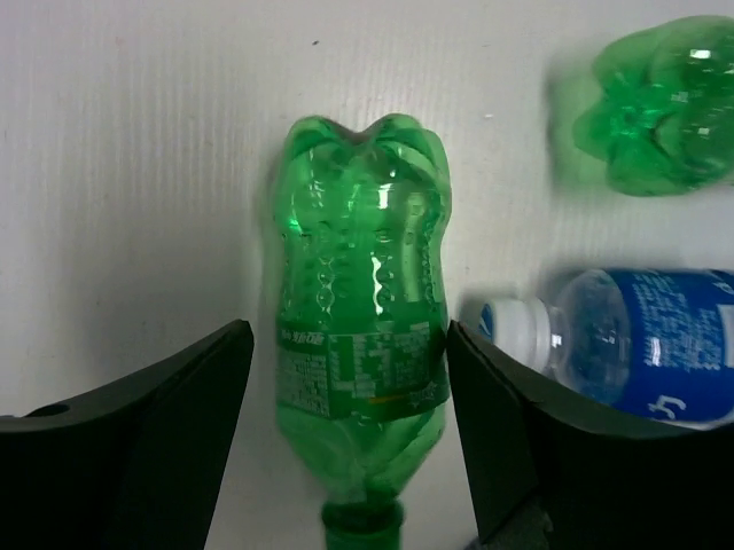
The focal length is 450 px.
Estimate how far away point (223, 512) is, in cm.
19.3
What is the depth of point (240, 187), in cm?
17.7
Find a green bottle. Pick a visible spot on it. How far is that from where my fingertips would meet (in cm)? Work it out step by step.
Where the fingertips would meet: at (348, 331), depth ≈ 14.9 cm
Green bottle: at (361, 264), depth ≈ 13.3 cm
Forward = object depth − fingertip depth = 13.3 − 14.9 = -1.6 cm
Right of the fingertips ≈ 0.5 cm
Down from the fingertips ≈ -2.2 cm
Distance = √(forward² + right² + down²) = √((-1.6)² + 0.5² + (-2.2)²) = 2.8 cm
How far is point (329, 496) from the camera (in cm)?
15.4
